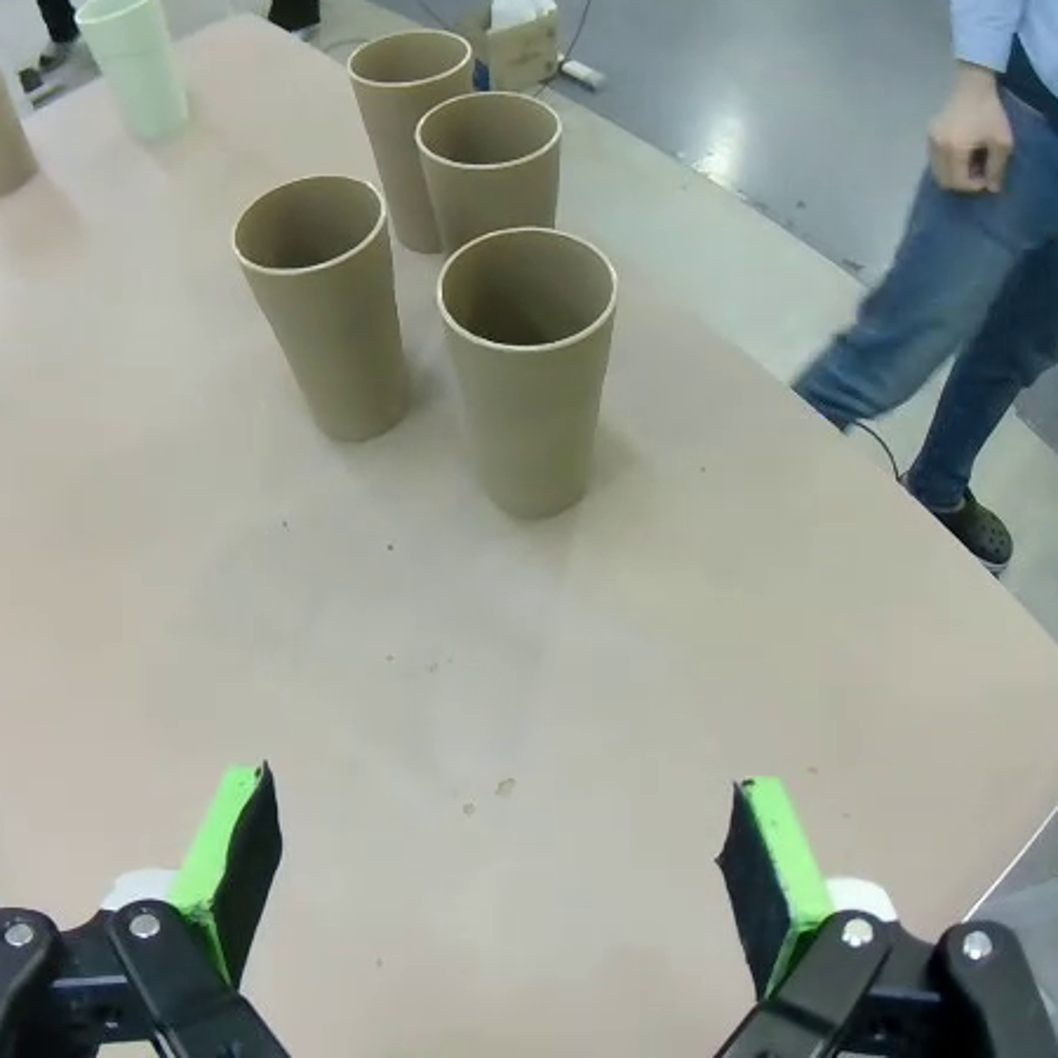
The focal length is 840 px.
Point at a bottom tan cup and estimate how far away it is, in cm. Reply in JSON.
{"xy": [527, 292], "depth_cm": 44.4}
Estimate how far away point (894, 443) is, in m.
1.522
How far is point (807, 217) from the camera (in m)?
1.900
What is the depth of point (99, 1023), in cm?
8.3
